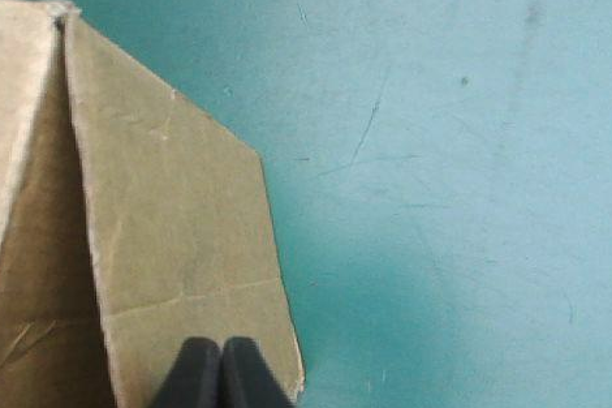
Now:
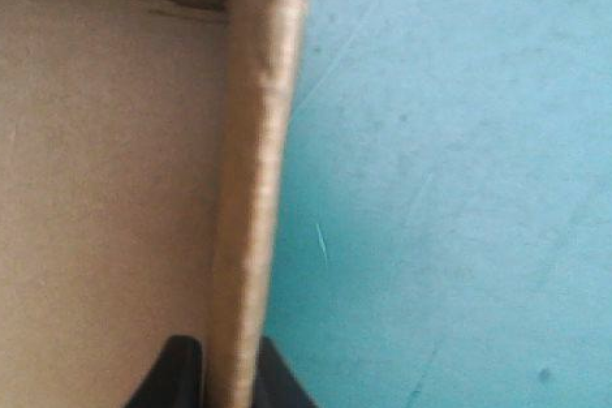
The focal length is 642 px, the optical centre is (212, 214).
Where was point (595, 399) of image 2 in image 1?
[502, 93]
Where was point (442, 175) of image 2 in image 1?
out of view
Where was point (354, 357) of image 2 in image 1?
[332, 91]
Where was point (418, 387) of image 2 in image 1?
[377, 105]
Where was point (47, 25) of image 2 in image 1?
out of view
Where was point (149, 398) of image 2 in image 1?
on the gripper
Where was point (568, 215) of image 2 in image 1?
out of view
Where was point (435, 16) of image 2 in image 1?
out of view
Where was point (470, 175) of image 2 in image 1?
out of view
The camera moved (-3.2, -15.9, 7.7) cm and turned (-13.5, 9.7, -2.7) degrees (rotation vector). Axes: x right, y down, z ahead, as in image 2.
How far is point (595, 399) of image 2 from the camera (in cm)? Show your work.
Same point in image 1: (502, 93)
Lens distortion: small
With the camera's turn undone = (502, 93) rotated by (13.5, -9.7, 2.7) degrees = (403, -49)
Parallax in y = -49 - 399 = -448 px
Pixels from centre = -49 - 214 = -263 px
Depth = (focal length · move down - pixels from centre · move ahead) / parallax = (642 · (-15.9) - (-263) · 7.7) / (-448) = (-10207.8 - (-2025.1)) / (-448) = -8182.7 / (-448) = 18.3 cm
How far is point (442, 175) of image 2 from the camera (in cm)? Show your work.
Same point in image 1: out of view, so can't triangulate
Depth ≈ 17.8 cm
